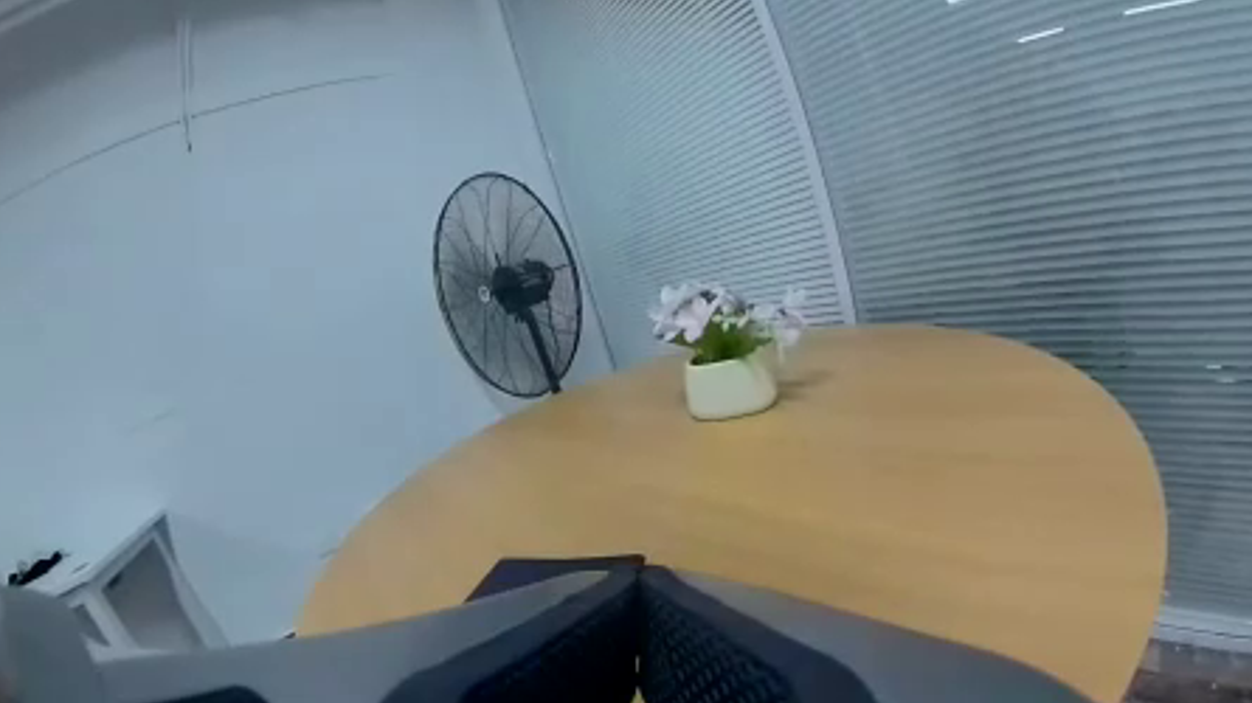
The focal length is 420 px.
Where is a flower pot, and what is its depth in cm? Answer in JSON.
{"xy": [721, 389], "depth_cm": 54.4}
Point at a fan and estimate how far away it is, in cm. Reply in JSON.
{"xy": [507, 285], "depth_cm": 139.2}
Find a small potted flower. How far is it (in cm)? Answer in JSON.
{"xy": [732, 336], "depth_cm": 50.8}
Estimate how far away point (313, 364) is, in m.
1.341
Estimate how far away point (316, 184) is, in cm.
133.1
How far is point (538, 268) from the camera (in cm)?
142.4
